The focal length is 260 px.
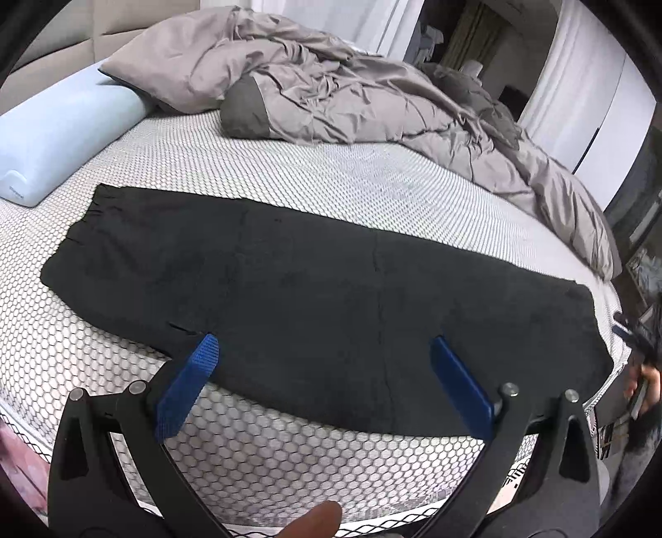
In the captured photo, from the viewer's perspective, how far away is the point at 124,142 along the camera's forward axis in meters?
0.426

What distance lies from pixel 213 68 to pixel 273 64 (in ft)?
0.619

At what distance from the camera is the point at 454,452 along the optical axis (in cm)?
19.9

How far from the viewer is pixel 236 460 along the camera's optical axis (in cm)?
15.9

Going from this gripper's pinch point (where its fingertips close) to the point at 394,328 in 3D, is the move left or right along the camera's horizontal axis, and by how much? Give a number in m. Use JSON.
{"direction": "right", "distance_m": 0.080}

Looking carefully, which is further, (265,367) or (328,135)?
(328,135)

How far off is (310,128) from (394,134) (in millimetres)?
272

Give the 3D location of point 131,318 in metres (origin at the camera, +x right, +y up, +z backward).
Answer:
(-0.190, -0.057, -0.197)

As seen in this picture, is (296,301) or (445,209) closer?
(296,301)

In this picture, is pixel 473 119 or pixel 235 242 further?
pixel 473 119

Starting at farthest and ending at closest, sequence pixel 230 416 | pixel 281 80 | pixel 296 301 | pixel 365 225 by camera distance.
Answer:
pixel 281 80 → pixel 365 225 → pixel 296 301 → pixel 230 416

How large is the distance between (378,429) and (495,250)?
0.475 m

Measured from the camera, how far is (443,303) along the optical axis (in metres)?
0.306

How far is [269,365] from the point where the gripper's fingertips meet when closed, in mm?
115

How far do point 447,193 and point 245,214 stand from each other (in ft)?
1.729

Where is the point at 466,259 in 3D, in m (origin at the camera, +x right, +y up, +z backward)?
(0.239, 0.004, -0.377)

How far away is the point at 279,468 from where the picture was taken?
16.5 cm

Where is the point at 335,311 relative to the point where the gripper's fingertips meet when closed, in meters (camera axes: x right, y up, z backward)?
(0.014, -0.018, -0.137)

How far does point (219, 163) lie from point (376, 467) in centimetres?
53.8

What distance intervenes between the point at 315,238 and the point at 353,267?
0.207 feet

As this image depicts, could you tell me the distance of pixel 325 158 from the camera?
22.13 inches

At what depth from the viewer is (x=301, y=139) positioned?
0.587 m

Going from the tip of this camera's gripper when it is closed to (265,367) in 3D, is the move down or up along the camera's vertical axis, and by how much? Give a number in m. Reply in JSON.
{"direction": "down", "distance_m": 0.062}

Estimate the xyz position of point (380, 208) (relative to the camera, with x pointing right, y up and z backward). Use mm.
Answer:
(109, 100, -468)

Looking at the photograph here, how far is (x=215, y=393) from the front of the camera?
195 millimetres

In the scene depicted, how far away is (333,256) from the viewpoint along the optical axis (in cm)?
31.9

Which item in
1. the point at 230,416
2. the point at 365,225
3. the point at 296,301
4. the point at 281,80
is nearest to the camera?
the point at 230,416
